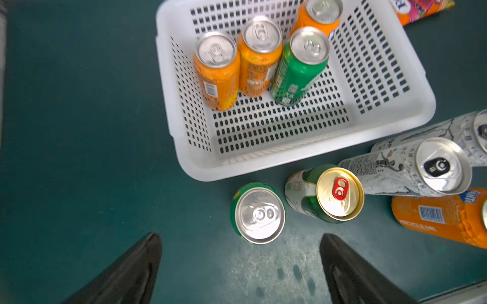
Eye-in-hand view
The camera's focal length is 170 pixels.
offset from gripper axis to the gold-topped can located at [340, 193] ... right by 4.4 in, down by 1.7 in
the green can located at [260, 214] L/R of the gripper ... right
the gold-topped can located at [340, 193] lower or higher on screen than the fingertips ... higher
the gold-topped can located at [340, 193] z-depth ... 7.5 in
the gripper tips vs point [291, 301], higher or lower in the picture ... higher
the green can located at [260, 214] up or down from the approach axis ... down
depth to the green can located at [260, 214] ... 7.3 in
